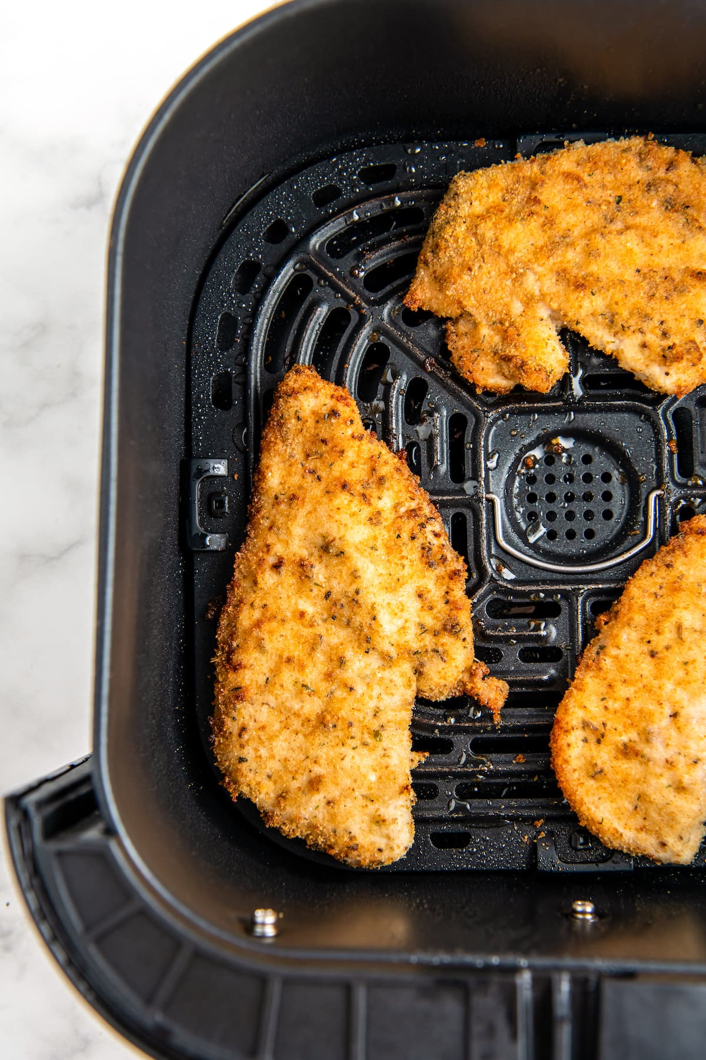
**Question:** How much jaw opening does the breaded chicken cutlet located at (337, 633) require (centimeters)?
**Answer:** 7.6 cm

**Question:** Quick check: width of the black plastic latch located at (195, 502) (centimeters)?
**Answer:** 1.2 cm

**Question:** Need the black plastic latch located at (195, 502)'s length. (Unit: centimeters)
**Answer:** 2.9 cm

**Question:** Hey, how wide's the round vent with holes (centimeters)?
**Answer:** 3.9 cm

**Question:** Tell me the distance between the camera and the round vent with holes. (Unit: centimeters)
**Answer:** 38.0 cm

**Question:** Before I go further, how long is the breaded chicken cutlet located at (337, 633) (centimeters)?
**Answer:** 14.4 cm

